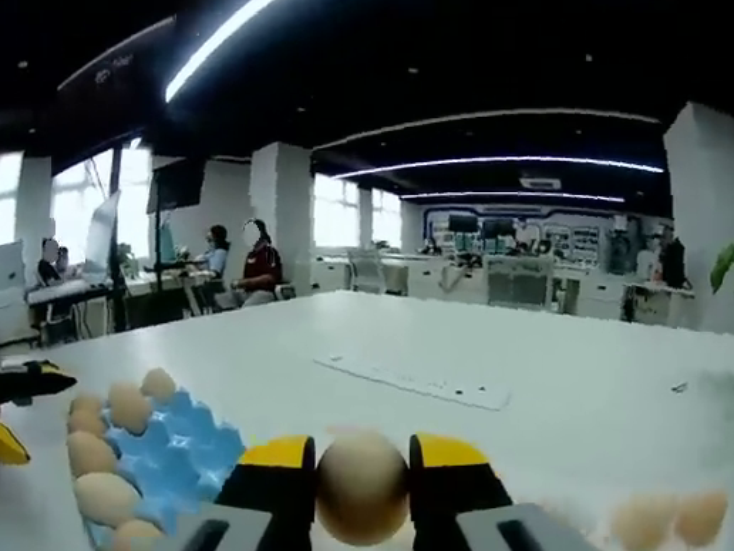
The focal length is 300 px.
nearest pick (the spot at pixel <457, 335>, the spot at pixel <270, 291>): The spot at pixel <457, 335>
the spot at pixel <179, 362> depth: 0.42 meters
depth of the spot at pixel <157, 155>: 3.60 meters
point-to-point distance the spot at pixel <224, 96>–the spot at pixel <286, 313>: 3.11 meters
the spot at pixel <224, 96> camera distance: 2.62 meters
